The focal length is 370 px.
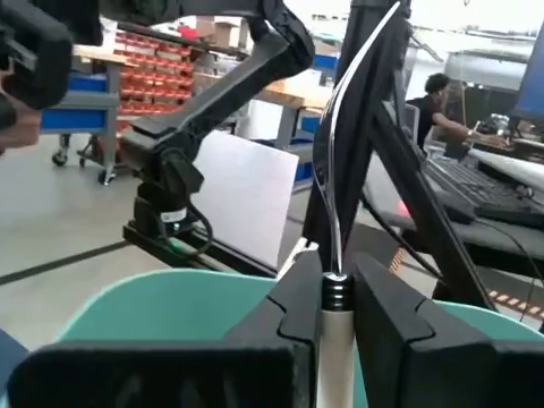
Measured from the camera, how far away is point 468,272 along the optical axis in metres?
0.277

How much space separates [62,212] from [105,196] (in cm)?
31.0

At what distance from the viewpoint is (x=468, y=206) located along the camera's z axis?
65.4 cm

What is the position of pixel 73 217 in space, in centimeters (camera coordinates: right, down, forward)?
(-98.0, 6.5, 189.4)

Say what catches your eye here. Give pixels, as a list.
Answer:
- silver utensil (338, 215)

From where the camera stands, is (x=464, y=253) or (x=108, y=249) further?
(x=108, y=249)

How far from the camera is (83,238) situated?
1.715m

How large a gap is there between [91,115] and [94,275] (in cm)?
125.7

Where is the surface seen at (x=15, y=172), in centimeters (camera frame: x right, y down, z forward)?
(-151.6, -18.5, 229.0)

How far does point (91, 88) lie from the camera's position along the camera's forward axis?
230.1 cm

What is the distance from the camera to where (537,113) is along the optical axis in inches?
35.73

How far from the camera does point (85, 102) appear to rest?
222.7 cm

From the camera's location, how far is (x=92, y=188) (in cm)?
228.7

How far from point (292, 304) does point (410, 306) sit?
23 mm

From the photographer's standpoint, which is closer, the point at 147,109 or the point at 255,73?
the point at 255,73

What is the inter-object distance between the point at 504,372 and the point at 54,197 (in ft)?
7.738

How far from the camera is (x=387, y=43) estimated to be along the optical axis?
10.33 inches

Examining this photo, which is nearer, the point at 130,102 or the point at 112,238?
the point at 112,238
